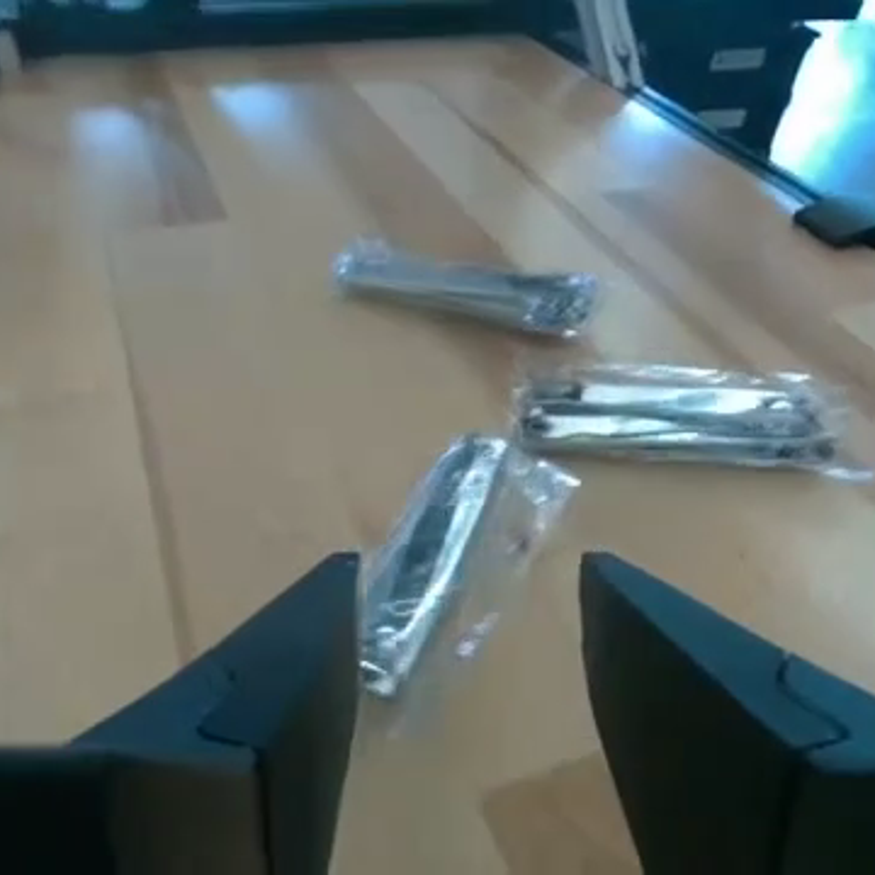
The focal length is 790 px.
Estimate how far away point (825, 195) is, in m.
0.326
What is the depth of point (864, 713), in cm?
6.3
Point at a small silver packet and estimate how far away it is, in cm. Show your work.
Position in the image: (528, 302)
Opposite edges: (333, 265), (592, 309)
Apparent size = sqrt((592 - 333)^2 + (309 - 265)^2) = 263 px
Physical size: about 8.6 cm
Depth = focal length * physical size / apparent size = 790 * 8.6 / 263 = 25.8 cm
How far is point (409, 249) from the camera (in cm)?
28.3
